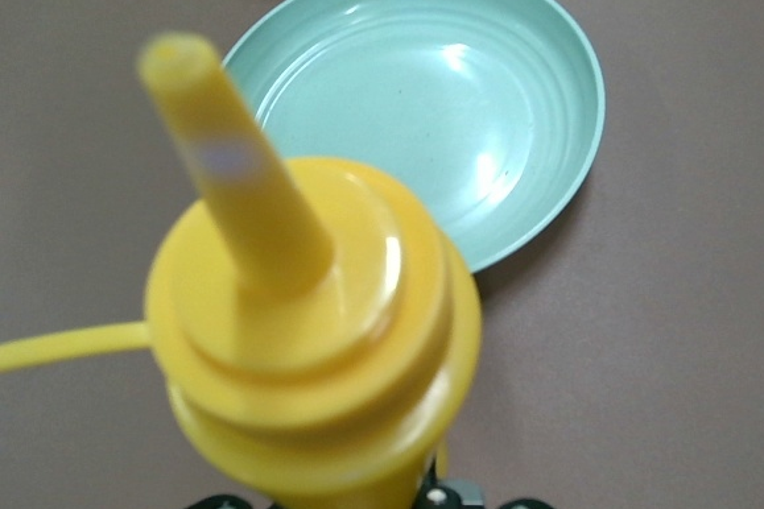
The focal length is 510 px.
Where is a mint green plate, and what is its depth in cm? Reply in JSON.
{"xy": [441, 74], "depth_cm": 27.6}
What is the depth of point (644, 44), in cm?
27.5
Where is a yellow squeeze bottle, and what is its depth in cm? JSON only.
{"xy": [314, 311], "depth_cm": 6.0}
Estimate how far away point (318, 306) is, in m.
0.061
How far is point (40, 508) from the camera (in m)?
0.218
